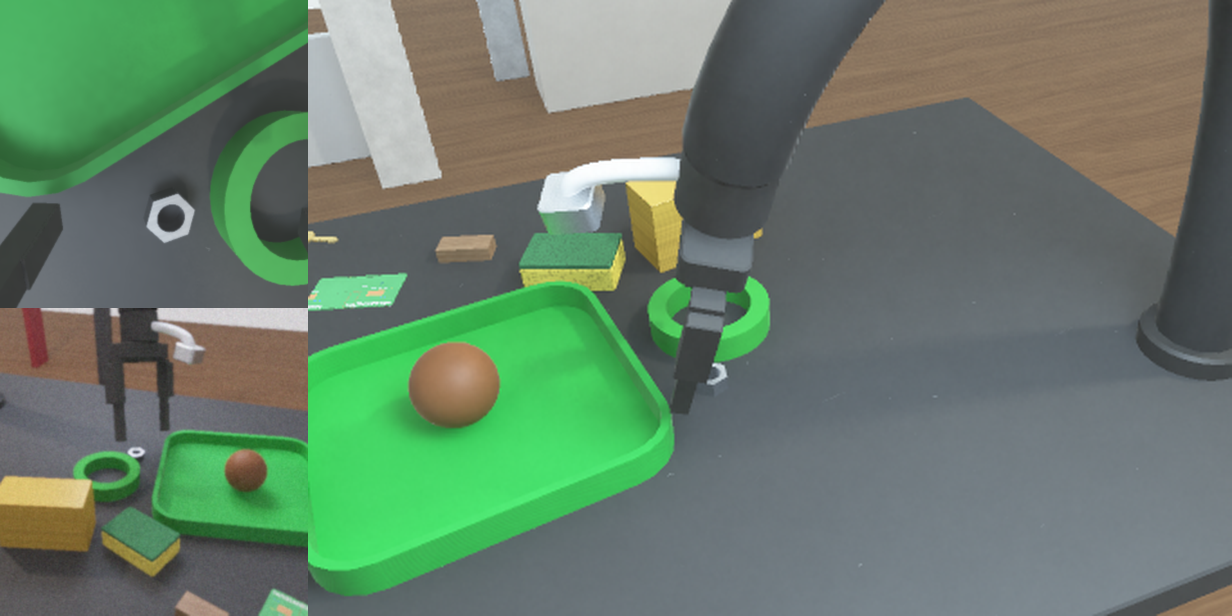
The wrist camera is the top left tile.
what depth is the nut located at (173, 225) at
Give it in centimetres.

19.4 centimetres.

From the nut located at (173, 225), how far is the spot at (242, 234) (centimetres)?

4.1 centimetres.

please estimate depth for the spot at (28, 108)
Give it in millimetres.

170 millimetres.

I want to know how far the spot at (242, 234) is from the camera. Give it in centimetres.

18.3 centimetres.

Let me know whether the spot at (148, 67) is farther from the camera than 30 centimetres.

No.

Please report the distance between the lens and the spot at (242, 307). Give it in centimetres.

22.1 centimetres.

